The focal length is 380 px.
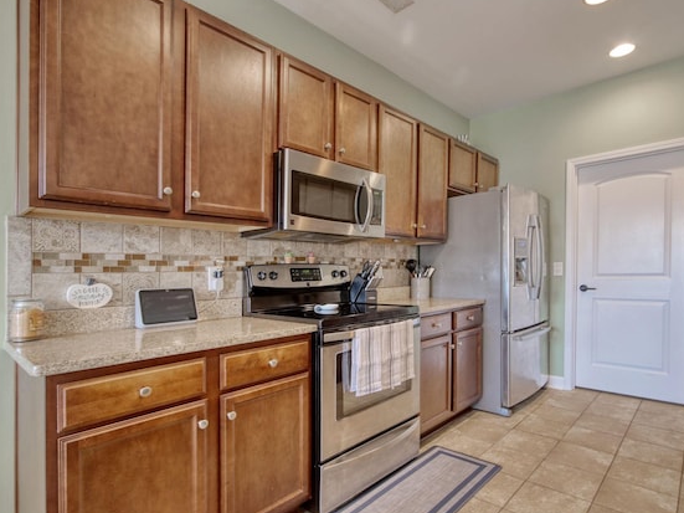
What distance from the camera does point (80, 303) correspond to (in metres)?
1.64

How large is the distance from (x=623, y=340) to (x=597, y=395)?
1.77ft

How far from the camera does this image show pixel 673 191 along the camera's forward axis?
3074 millimetres

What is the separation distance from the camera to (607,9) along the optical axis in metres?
2.39

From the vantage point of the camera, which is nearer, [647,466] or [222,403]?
[222,403]

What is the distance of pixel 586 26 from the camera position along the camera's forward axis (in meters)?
2.57

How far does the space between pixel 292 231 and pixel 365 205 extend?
545mm

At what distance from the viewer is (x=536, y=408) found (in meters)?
3.08

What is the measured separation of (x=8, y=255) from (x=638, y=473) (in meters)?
3.20

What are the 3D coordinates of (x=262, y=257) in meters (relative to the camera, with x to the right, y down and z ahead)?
(-0.47, 0.01, 2.31)

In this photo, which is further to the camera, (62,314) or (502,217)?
(502,217)

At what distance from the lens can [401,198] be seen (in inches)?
112

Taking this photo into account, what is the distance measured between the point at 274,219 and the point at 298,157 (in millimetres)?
350

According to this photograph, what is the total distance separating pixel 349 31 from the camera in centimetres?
268

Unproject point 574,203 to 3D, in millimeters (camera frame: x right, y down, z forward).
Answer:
(2173, -499, 3516)

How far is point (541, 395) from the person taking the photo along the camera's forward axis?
11.1ft

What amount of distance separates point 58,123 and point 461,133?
3.66m

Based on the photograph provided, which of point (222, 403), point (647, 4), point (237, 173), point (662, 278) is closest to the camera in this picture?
point (222, 403)

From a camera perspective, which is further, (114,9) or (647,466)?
(647,466)

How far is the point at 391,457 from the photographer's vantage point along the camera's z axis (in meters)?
2.09

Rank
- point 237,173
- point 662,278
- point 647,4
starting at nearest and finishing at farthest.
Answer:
point 237,173 → point 647,4 → point 662,278

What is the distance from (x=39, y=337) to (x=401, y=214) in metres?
2.18

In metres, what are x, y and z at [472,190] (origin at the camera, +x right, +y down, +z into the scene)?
(1.24, -0.62, 3.59)
